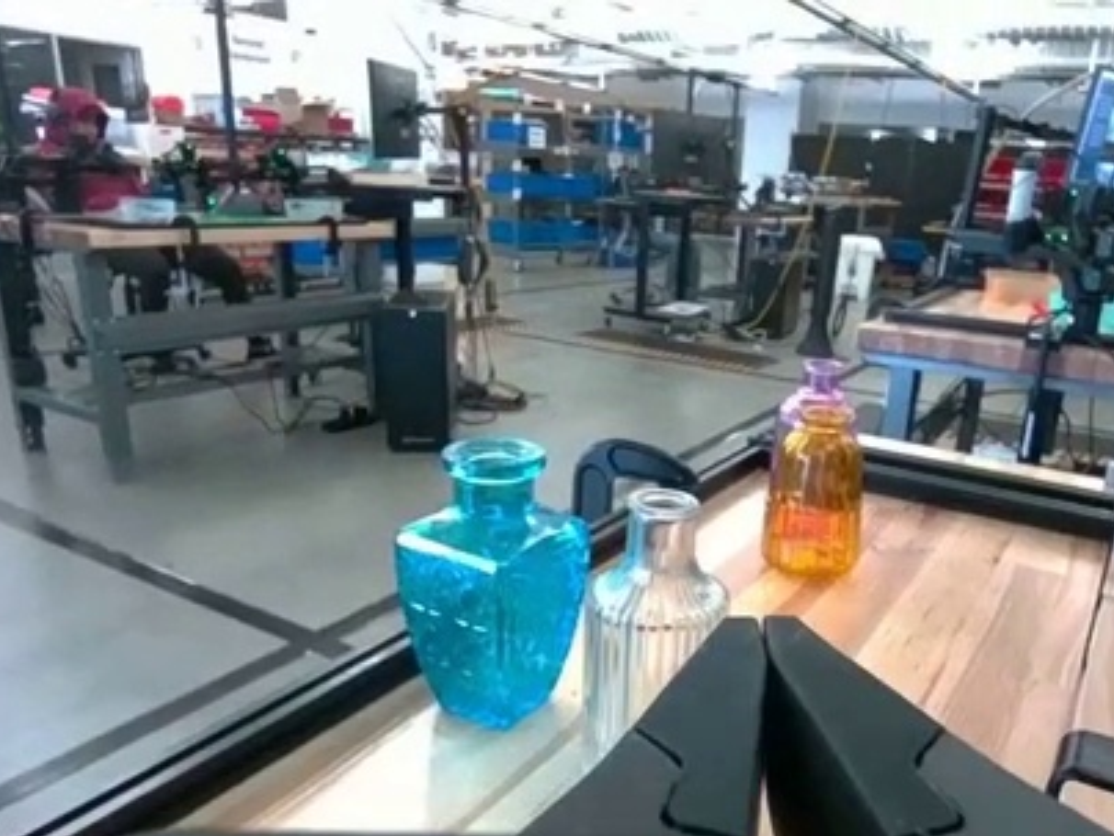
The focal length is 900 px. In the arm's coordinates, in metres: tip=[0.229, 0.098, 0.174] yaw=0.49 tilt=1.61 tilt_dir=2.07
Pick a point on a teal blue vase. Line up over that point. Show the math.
Teal blue vase: at (494, 555)
Where the gripper would land: below the image
Error right in the image ≈ -0.090 m
Error up in the image ≈ 0.261 m
Image right, in the arm's axes = (cos(yaw), sin(yaw)) = (cos(0.49), sin(0.49)) = (0.882, 0.471)
Image up, in the arm's axes = (-sin(yaw), cos(yaw)) = (-0.471, 0.882)
Move = error right × image right + error up × image up = -0.090 × (0.882, 0.471) + 0.261 × (-0.471, 0.882) = (-0.202, 0.188) m
Target = tip + move = (0.229, 0.098) + (-0.202, 0.188) = (0.027, 0.286) m
Distance to move = √((-0.202)² + 0.188²) = 0.276 m
Lined up before the move (within 0.02 m)? 0.276 ≥ 0.02, so no
